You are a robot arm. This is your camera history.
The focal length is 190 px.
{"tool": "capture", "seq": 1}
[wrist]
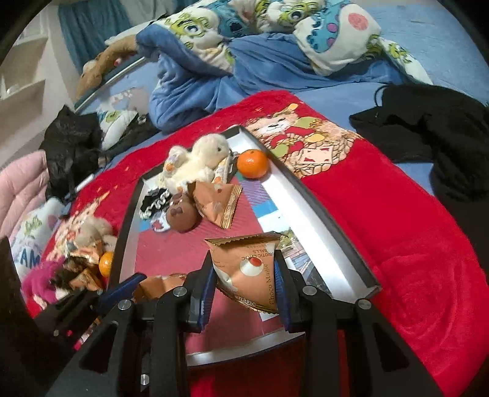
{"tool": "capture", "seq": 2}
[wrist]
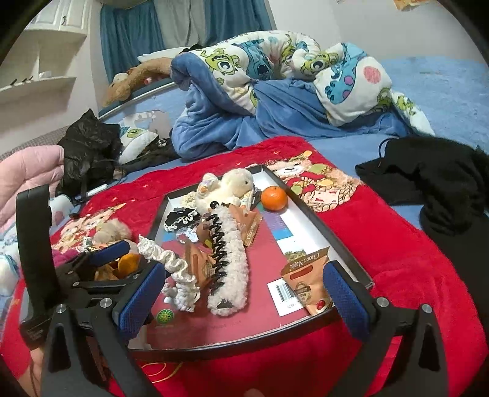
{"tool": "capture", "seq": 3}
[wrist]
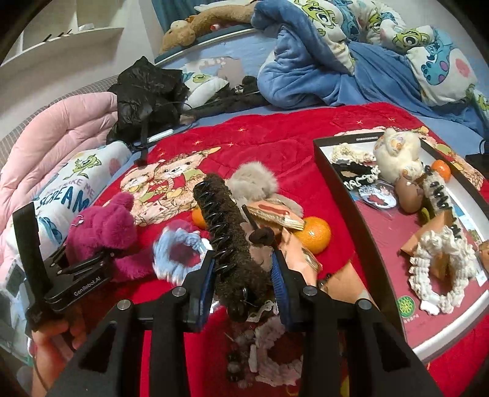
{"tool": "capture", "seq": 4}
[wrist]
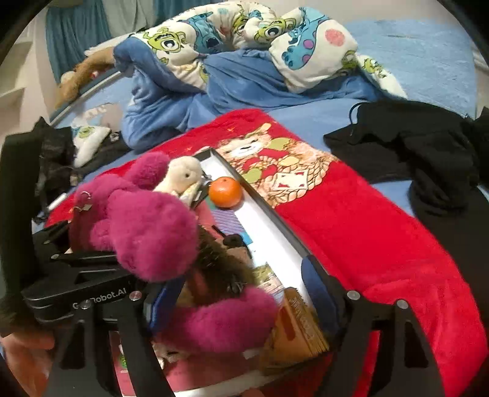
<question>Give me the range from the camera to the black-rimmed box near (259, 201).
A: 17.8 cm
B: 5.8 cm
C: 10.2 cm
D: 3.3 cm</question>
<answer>A: 17.8 cm</answer>
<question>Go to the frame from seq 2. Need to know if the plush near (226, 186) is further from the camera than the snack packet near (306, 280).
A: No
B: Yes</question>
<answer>B: Yes</answer>
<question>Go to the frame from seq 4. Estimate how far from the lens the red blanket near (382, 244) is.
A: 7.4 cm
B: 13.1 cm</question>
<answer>B: 13.1 cm</answer>
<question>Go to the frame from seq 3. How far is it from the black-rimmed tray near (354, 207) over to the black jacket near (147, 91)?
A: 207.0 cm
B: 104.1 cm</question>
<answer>B: 104.1 cm</answer>
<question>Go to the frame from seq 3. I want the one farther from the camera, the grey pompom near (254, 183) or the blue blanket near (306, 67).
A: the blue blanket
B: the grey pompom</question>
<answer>A: the blue blanket</answer>
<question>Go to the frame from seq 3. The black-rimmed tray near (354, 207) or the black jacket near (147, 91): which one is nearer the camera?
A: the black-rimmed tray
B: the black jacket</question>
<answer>A: the black-rimmed tray</answer>
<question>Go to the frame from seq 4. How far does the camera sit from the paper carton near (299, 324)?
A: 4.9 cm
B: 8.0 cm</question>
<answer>B: 8.0 cm</answer>
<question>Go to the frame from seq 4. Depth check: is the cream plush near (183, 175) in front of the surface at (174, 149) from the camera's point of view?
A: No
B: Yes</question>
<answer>B: Yes</answer>
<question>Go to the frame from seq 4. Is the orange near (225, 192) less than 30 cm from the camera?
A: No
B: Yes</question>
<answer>B: Yes</answer>
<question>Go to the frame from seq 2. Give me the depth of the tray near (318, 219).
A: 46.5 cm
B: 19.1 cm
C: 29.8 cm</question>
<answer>B: 19.1 cm</answer>
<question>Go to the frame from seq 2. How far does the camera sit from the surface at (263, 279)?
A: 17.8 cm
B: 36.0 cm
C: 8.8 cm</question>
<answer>A: 17.8 cm</answer>
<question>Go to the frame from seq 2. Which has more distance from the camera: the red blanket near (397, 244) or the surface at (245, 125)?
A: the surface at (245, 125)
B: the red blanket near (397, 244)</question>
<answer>A: the surface at (245, 125)</answer>
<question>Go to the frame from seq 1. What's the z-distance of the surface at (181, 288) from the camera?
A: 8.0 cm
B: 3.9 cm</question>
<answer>A: 8.0 cm</answer>
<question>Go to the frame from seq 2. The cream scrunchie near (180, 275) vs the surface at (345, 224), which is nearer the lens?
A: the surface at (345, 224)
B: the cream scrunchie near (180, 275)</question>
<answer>B: the cream scrunchie near (180, 275)</answer>
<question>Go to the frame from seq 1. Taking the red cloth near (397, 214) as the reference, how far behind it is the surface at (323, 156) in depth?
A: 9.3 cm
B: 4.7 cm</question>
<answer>A: 9.3 cm</answer>
